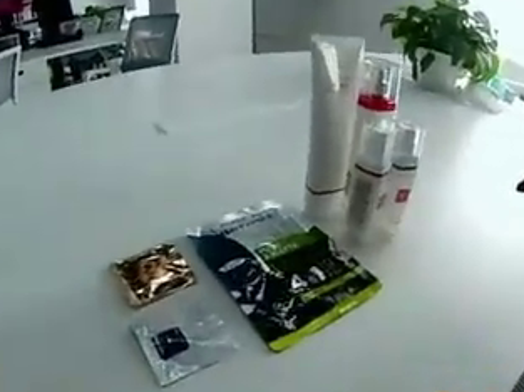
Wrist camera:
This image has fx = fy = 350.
| the small gold-brown sachet located at [156, 273] width | 2.3 inches |
| more distant of the bigger dark-green pouch located at [287, 273] / the tabletop located at [15, 243] | the tabletop |
